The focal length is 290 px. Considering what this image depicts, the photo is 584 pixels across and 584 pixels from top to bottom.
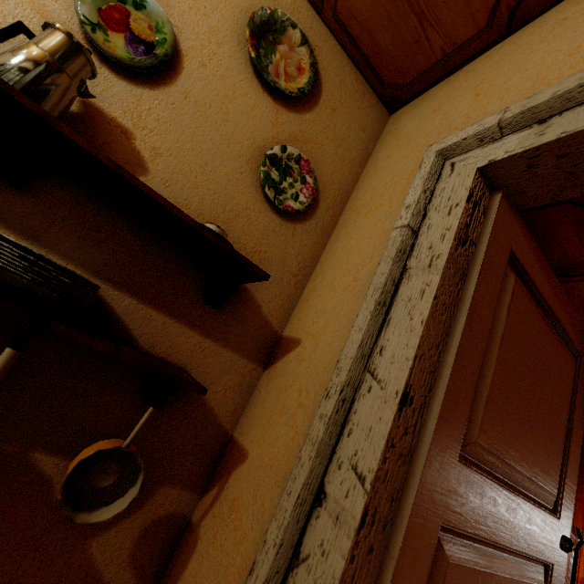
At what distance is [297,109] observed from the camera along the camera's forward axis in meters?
1.38

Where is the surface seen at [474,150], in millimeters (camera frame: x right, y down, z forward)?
(622, -485, 997)

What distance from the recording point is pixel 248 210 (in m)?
1.23

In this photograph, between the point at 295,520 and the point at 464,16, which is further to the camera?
the point at 464,16

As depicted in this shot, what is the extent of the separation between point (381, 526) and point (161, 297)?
92 centimetres

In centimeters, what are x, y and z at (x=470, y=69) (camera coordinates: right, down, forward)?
(81, -101, 133)

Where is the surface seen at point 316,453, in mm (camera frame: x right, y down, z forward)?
(62, 415, 749)

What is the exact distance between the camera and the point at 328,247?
142 centimetres

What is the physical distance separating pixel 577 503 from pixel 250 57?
5.06 m

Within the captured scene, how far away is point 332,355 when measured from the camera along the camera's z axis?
0.97 metres

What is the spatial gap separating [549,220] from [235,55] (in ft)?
6.81

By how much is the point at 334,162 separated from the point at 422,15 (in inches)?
27.6

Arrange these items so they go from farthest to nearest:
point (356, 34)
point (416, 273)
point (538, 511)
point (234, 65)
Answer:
point (356, 34)
point (234, 65)
point (538, 511)
point (416, 273)

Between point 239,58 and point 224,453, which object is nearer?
point 224,453

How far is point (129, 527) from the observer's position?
3.15 ft

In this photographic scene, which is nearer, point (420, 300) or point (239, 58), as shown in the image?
point (420, 300)

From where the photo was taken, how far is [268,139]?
1.29m

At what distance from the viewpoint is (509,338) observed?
95 cm

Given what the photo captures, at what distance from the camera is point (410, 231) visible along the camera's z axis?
3.21 feet

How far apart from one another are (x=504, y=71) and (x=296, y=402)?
1.46m

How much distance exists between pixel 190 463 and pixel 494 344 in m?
1.12

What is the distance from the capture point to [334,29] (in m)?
1.49

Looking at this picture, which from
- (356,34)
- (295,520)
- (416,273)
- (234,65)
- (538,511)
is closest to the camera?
(295,520)
